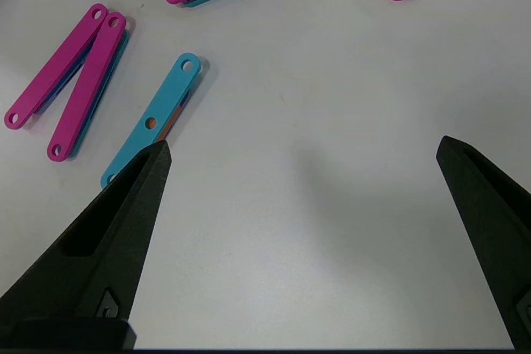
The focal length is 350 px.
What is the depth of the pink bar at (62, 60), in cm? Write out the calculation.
True size ≈ 12.9 cm
Edge pixels: (8, 128), (105, 7)
Apparent size = √((105 - 8)² + (128 - 7)²) = 155 px
Depth = focal length · true size / apparent size = 350 · 12.9 / 155 = 29.1 cm
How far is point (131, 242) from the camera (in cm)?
9.0
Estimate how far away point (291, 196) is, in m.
0.23
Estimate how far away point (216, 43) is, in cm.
26.7
